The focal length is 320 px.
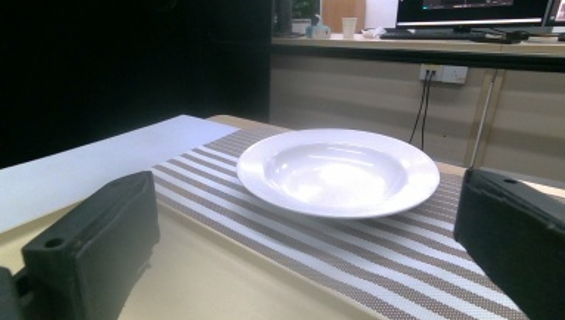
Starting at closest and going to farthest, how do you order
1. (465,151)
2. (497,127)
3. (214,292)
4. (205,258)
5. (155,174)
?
1. (214,292)
2. (205,258)
3. (155,174)
4. (497,127)
5. (465,151)

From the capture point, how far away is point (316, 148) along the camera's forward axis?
1.395 ft

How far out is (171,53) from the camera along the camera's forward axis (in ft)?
4.850

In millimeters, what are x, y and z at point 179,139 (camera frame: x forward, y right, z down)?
(523, -170, -34)

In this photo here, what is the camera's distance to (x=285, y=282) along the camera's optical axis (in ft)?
0.762

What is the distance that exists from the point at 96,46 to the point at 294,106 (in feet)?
3.148

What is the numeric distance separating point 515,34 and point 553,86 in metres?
0.324

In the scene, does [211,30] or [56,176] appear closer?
[56,176]

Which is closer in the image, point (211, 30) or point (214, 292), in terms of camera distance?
point (214, 292)

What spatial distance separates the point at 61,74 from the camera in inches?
45.30

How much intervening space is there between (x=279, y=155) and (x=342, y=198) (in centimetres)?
10.4

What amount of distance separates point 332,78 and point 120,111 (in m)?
0.981

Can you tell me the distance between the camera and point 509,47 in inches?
43.78

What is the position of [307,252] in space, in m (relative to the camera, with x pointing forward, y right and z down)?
(0.269, 0.021, 0.078)

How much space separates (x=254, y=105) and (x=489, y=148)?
1.006 m

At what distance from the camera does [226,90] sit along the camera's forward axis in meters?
1.520

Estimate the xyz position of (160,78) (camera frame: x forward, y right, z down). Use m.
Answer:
(1.456, -0.561, -0.371)

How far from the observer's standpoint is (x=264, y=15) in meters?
1.277

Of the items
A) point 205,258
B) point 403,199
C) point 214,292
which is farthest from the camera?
point 403,199

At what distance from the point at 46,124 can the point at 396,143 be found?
1254mm

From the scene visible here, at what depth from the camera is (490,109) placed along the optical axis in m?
1.276

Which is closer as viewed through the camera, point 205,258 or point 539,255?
point 539,255

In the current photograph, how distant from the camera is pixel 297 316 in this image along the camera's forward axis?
0.209m
